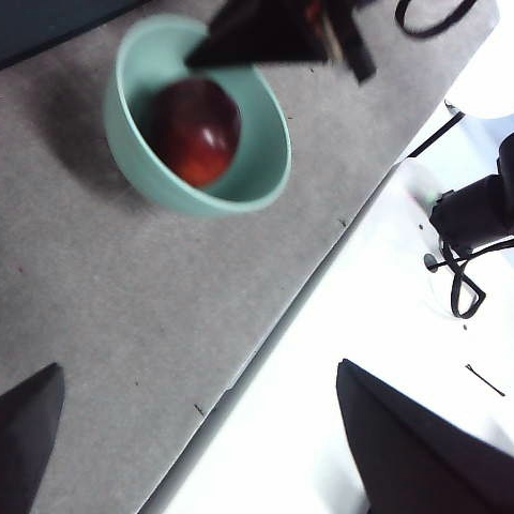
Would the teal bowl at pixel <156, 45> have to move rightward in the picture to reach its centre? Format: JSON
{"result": "yes"}
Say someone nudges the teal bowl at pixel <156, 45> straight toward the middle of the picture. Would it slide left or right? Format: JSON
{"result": "right"}
